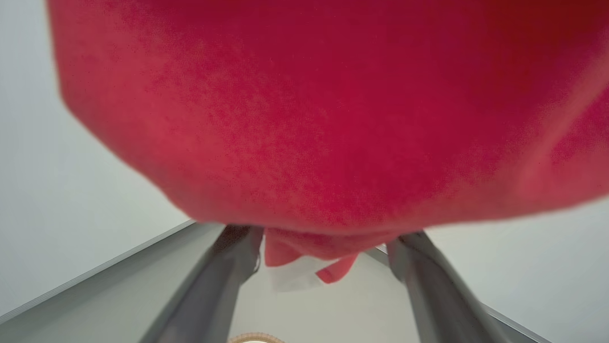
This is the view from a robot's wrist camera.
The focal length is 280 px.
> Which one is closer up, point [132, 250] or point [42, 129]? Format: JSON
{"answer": "point [42, 129]"}
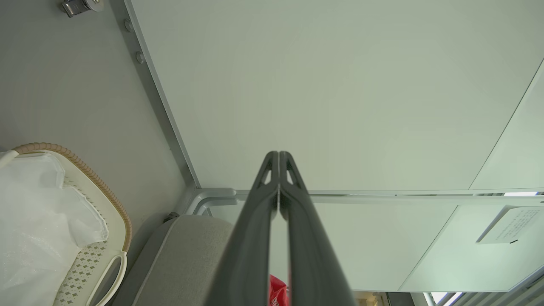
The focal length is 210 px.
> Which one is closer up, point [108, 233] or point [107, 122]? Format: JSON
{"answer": "point [108, 233]"}
